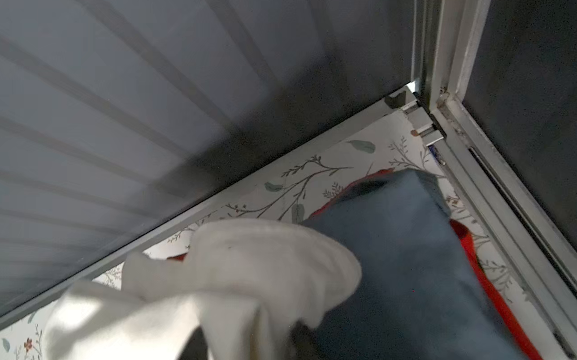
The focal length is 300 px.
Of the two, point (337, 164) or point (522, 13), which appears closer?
point (522, 13)

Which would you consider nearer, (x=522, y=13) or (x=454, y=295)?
(x=454, y=295)

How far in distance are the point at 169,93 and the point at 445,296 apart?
227mm

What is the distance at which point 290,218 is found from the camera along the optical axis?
0.337 meters

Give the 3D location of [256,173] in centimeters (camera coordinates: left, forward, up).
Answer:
(4.3, 37.3, 0.8)

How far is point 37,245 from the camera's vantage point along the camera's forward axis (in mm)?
342

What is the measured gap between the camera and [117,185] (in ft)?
0.987

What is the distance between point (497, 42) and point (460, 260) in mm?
161

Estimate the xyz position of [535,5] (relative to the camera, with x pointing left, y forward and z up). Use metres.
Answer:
(-0.144, 0.194, 0.097)

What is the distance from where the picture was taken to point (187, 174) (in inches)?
13.30

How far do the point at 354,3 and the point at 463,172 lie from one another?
0.609 feet

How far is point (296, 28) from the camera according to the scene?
227 mm

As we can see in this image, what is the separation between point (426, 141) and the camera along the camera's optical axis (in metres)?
0.325

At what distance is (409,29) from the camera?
0.281 meters

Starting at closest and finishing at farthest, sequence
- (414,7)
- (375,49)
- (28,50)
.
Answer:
(28,50) < (414,7) < (375,49)

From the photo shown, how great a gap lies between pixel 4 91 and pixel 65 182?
0.378ft

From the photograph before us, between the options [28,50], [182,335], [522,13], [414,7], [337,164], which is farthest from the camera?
[337,164]

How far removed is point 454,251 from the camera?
189 millimetres

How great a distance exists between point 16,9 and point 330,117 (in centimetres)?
28.5

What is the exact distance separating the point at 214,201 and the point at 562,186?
328mm

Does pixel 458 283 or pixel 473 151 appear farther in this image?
pixel 473 151

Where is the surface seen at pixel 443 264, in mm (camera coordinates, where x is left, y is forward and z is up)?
(-88, 189, -46)

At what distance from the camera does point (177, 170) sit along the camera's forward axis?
0.323 metres
